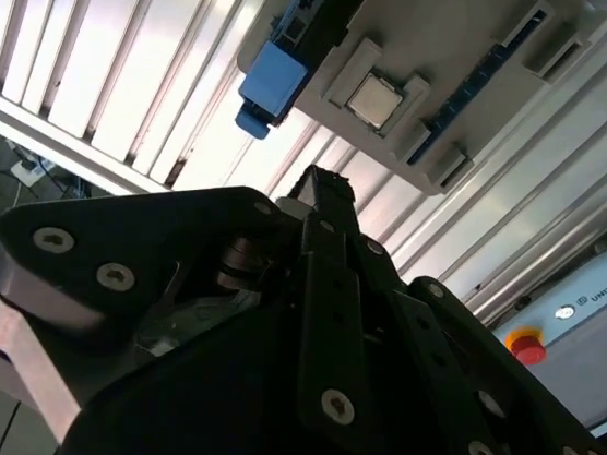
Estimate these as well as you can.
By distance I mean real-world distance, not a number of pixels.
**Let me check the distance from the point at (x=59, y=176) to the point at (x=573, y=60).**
53.6 inches

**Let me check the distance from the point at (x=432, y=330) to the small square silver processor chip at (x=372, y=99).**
10.7 inches

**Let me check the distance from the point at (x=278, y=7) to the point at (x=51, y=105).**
8.5 inches

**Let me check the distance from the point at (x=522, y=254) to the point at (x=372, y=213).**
6.2 inches

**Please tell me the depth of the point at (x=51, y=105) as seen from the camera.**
14.5 inches

